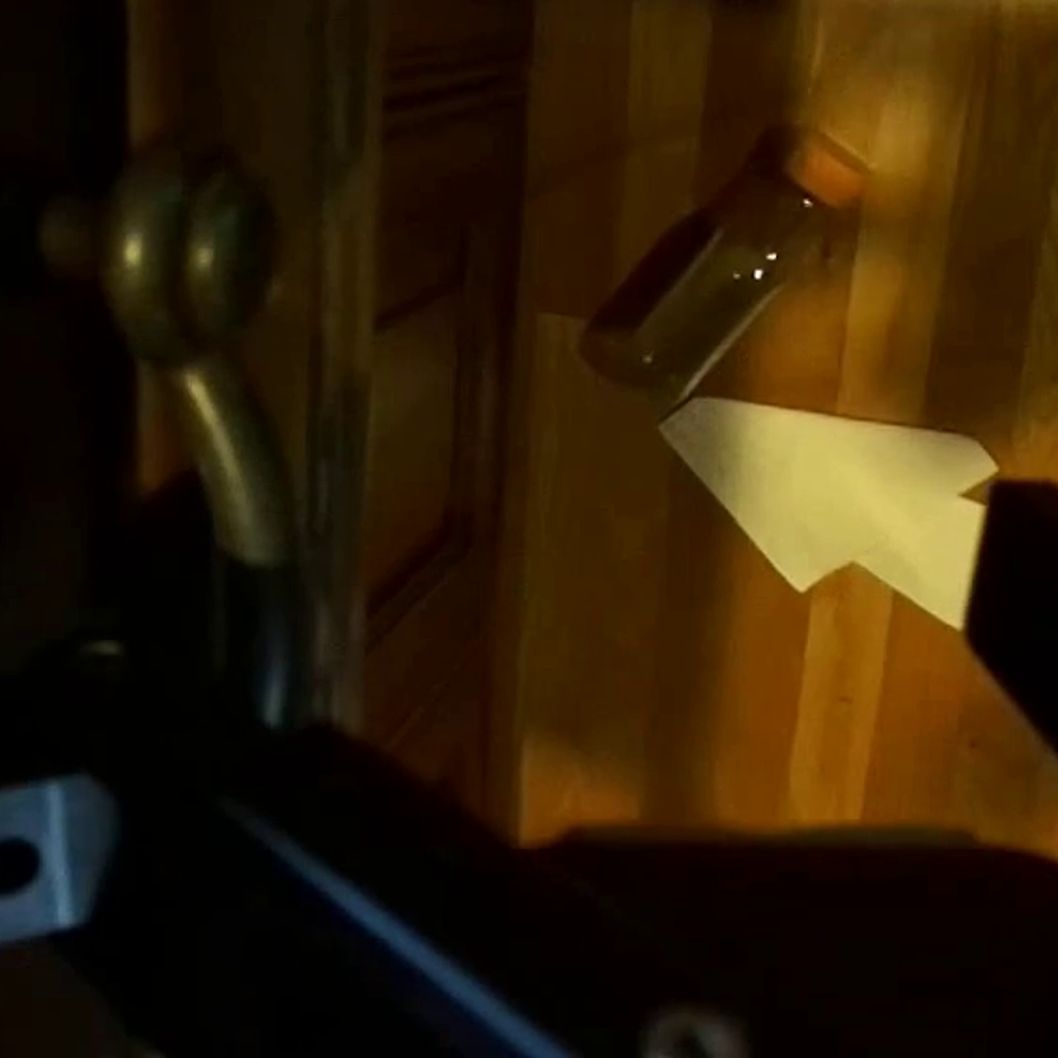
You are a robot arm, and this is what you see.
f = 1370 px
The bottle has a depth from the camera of 87.5 cm.
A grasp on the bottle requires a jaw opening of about 8.0 cm.
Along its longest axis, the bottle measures 21.0 cm.
